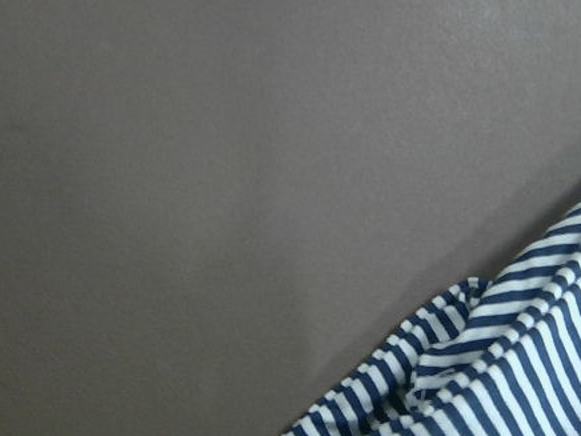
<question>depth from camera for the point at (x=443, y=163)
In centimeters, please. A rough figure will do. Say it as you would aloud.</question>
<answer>Nineteen centimetres</answer>
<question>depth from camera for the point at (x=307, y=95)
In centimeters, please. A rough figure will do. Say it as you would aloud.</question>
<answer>Eighteen centimetres</answer>
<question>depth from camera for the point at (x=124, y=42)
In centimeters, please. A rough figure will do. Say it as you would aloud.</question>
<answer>Seventeen centimetres</answer>
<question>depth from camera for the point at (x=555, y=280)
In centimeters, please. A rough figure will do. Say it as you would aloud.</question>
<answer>Seventeen centimetres</answer>
